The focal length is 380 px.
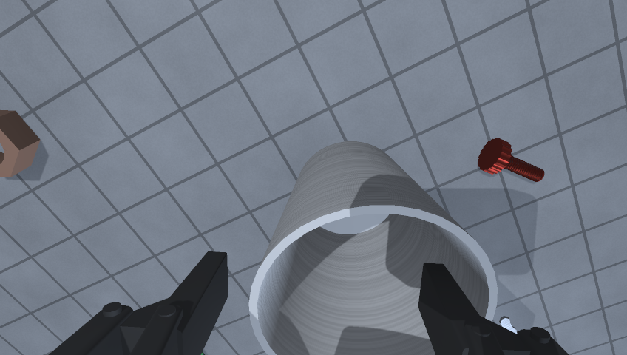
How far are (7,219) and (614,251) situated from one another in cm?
38.4

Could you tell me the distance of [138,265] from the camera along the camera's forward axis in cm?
24.8

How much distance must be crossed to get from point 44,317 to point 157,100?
187 millimetres

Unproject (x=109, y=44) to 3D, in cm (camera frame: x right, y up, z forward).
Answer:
(-10.2, 6.7, 18.9)

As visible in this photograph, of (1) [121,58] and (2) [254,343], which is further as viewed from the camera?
(2) [254,343]

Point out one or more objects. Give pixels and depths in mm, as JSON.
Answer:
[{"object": "bolt", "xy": [502, 158], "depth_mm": 196}, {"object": "cup", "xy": [359, 260], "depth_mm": 214}]

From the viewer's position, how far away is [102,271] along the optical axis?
25.0 centimetres

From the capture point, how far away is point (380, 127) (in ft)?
0.683

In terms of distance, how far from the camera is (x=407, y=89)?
0.654ft

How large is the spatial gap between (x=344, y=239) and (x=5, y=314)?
0.246m

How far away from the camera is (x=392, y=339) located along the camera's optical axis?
0.557 feet

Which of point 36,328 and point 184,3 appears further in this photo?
point 36,328

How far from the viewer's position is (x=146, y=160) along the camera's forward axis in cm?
21.6

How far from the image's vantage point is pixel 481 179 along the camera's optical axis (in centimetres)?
22.2

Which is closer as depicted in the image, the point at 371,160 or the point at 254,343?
the point at 371,160

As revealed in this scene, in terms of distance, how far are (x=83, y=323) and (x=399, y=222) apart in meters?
0.234

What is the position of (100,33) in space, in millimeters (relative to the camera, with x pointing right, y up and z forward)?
(-105, 71, 187)

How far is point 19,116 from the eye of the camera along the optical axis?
0.670 feet
